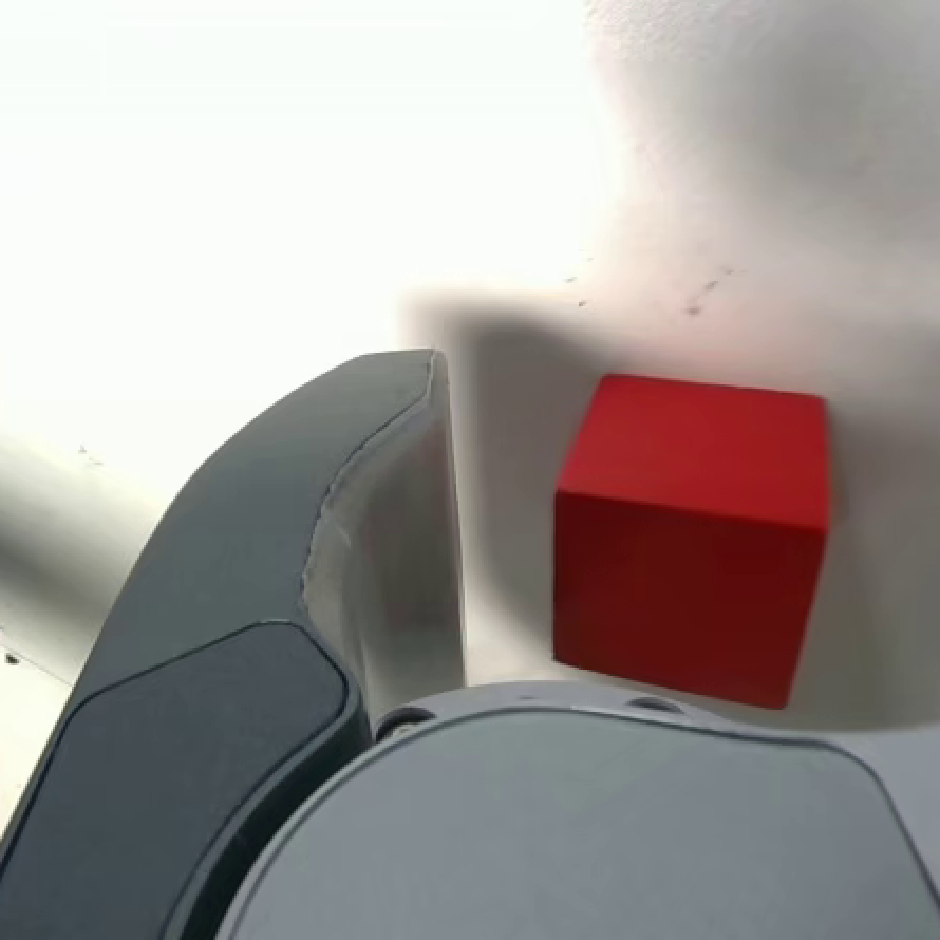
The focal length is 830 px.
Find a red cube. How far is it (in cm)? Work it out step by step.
Pixel: (693, 484)
Edge pixels: (556, 507), (819, 557)
Span in the image = √((819 - 556)² + (557 - 507)²) = 268 px
True span ≈ 3.7 cm
Depth = focal length · true span / span in the image = 830 · 3.7 / 268 = 11.5 cm
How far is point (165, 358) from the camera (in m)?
0.20
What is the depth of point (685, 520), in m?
0.12
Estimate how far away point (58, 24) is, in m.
0.16
